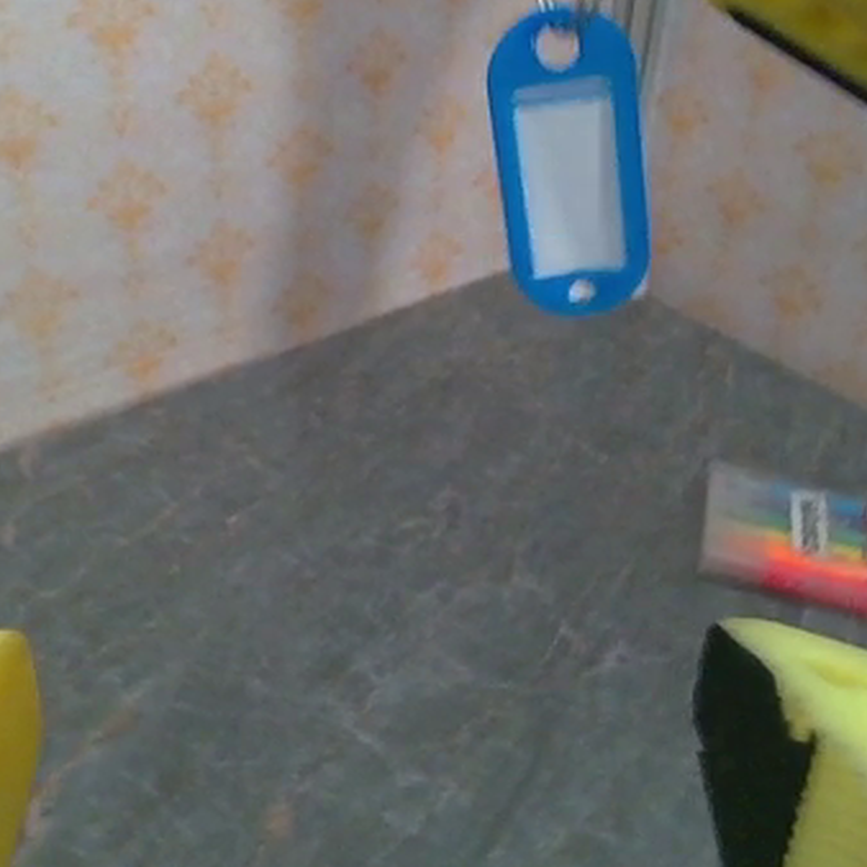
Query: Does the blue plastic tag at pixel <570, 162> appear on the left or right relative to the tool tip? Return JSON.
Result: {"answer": "right"}
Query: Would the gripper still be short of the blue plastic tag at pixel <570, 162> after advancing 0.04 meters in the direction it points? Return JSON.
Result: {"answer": true}
